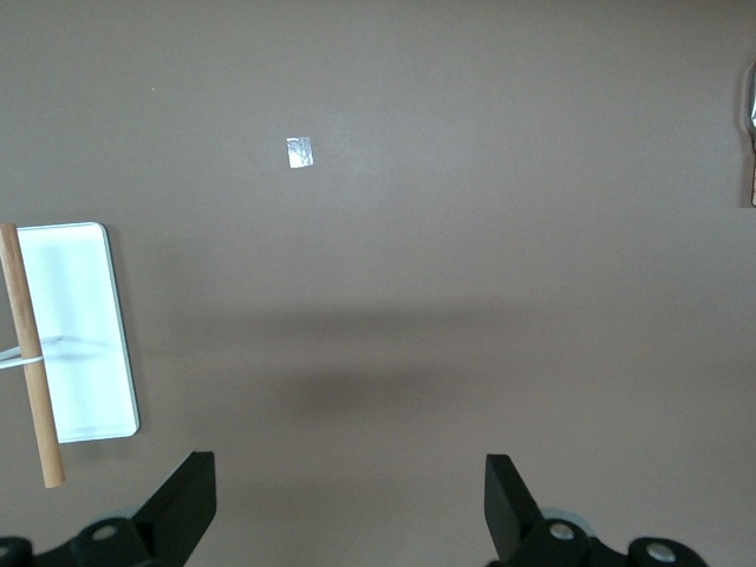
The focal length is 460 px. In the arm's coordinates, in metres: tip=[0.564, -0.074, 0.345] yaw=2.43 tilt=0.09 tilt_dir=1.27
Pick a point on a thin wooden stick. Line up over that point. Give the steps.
Thin wooden stick: pixel (17, 284)
Spot straight below the gripper: (361, 290)
Offset right in the image ≈ -0.292 m
Offset up in the image ≈ 0.032 m
Image right, in the arm's axes = (cos(yaw), sin(yaw)) = (cos(2.43), sin(2.43)) = (-0.757, 0.653)
Image up, in the arm's axes = (-sin(yaw), cos(yaw)) = (-0.653, -0.757)
Move = offset right × image right + offset up × image up = -0.292 × (-0.757, 0.653) + 0.032 × (-0.653, -0.757) = (0.200, -0.215) m
Goal = tip + move = (0.564, -0.074) + (0.200, -0.215) = (0.764, -0.289) m
Length of the move = √(0.200² + (-0.215)²) = 0.294 m
Lined up before the move (within 0.02 m)? 0.294 ≥ 0.02, so no
